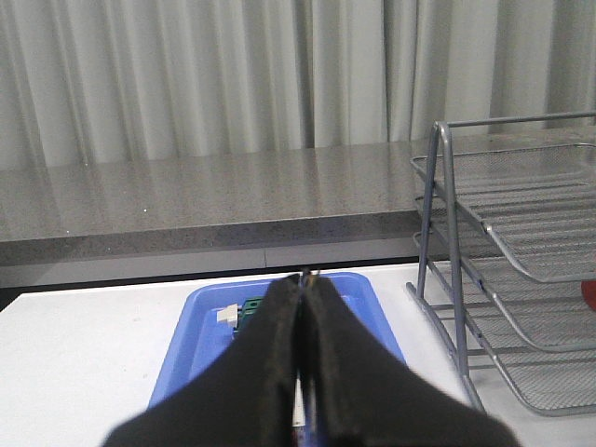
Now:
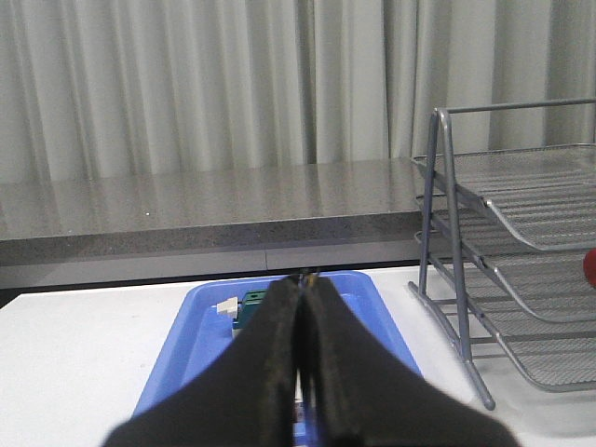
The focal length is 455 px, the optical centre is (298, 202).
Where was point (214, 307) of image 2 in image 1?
[214, 312]
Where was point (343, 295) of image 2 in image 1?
[342, 296]
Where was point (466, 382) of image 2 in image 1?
[462, 395]
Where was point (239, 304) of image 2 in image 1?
[239, 311]
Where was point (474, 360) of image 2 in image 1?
[470, 373]
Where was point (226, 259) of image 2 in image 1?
[225, 258]
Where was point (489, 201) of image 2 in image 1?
[489, 227]
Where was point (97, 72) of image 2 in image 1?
[89, 56]
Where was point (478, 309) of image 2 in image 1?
[476, 329]
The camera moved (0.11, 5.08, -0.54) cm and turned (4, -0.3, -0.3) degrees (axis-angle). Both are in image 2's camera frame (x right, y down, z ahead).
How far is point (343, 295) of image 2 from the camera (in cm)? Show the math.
In image 1: (342, 296)
Lens distortion: small
With the camera's turn undone = (342, 296) rotated by (-4, 0.3, 0.3) degrees = (345, 330)
Shift in y = 330 − 295 = 35 px
Pixels from centre = 330 − 202 = 128 px
Depth = (focal length × move down − pixels from centre × move ahead) / shift = (455 × 5.08 − 128 × (-0.54)) / 35 = (2311.4 − (-69.12)) / 35 = 2380.52 / 35 = 68.0 cm
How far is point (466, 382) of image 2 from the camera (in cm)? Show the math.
In image 1: (462, 395)
Lens distortion: small
With the camera's turn undone = (462, 395) rotated by (-4, 0.3, 0.3) degrees = (469, 435)
Shift in y = 435 − 382 = 53 px
Pixels from centre = 435 − 202 = 233 px
Depth = (focal length × move down − pixels from centre × move ahead) / shift = (455 × 5.08 − 233 × (-0.54)) / 53 = (2311.4 − (-125.82)) / 53 = 2437.22 / 53 = 46.0 cm
